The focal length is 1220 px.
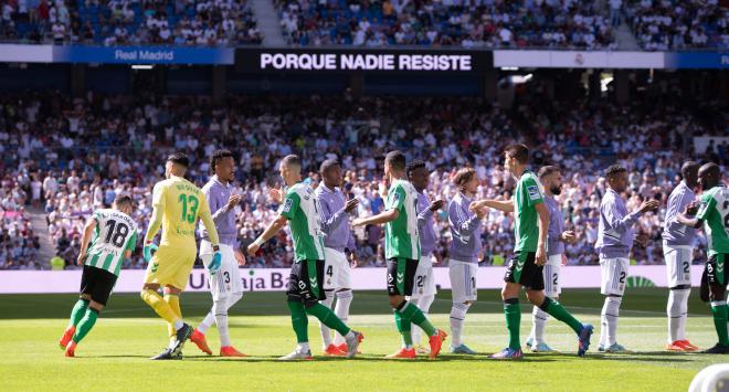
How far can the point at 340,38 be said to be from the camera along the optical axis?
49.1 metres

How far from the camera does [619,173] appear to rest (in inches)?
657

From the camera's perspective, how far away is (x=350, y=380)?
41.7 ft

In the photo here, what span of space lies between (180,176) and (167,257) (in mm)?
1100

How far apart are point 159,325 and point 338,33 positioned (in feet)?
93.3

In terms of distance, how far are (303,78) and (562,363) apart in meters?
39.5

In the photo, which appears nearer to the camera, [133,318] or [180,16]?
[133,318]

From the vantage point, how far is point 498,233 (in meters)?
39.5

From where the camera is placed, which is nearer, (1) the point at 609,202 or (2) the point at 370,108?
(1) the point at 609,202

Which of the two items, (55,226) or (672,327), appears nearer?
(672,327)

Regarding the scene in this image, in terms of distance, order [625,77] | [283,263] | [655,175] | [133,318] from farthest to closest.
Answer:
[625,77], [655,175], [283,263], [133,318]

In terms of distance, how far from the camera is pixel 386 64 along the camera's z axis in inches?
1890

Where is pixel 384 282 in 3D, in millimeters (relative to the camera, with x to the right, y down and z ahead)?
(614, 2590, 36719)

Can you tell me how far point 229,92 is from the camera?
170 feet

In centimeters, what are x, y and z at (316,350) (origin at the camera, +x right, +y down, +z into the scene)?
(-66, 213, 1684)

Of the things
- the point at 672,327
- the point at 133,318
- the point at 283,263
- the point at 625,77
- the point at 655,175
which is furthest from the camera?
the point at 625,77

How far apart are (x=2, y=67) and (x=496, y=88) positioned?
2127 centimetres

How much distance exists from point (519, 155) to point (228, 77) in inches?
1510

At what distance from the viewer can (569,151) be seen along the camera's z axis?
5006cm

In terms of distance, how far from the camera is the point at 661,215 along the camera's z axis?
4228 cm

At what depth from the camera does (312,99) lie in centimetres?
5166

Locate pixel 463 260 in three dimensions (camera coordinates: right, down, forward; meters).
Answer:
(1.36, 0.88, 16.78)

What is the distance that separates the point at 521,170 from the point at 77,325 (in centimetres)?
615
